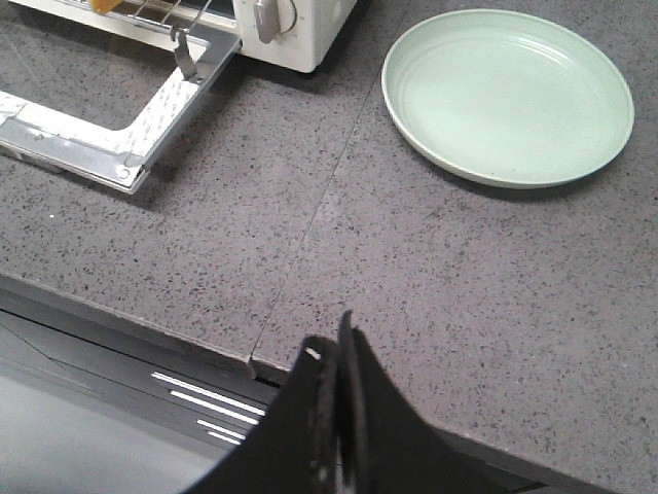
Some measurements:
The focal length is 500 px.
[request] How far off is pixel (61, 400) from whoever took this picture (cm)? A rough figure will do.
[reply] The distance between the lens and pixel (61, 400) is 109 cm.
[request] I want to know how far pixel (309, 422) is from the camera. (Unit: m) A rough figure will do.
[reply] Pixel (309, 422) is at a depth of 0.08 m.
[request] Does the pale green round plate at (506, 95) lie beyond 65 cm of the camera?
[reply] no
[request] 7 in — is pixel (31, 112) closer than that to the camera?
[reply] no
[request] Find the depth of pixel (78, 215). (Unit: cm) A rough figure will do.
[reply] The distance between the lens and pixel (78, 215) is 37 cm.
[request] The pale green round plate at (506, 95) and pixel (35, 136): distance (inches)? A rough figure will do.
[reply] Measured point to point, the pale green round plate at (506, 95) and pixel (35, 136) are 15 in apart.
